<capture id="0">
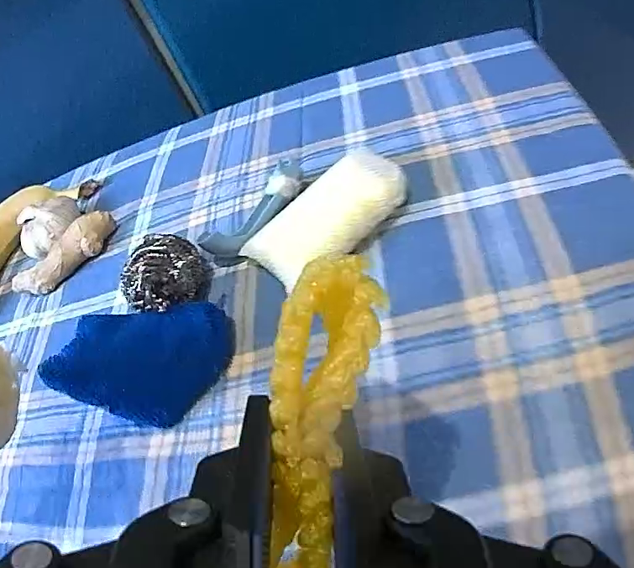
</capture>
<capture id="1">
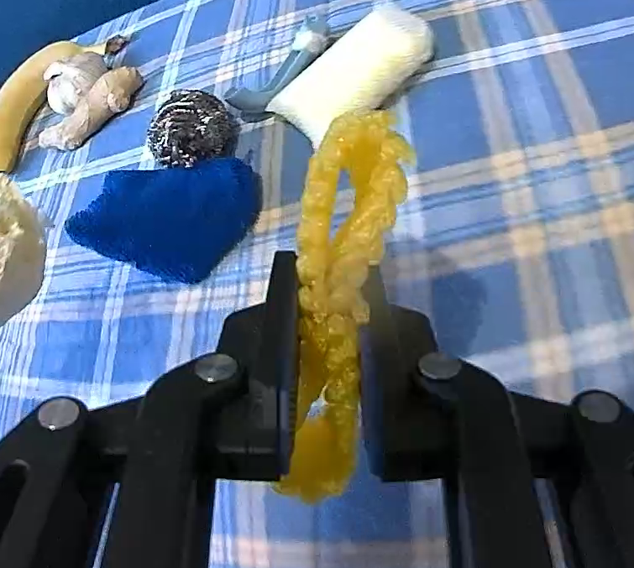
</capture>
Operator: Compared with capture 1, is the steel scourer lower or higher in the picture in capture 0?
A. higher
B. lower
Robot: B
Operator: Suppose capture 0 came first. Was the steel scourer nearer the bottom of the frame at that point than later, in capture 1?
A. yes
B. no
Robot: A
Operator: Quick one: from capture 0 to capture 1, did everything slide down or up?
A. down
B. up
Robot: B
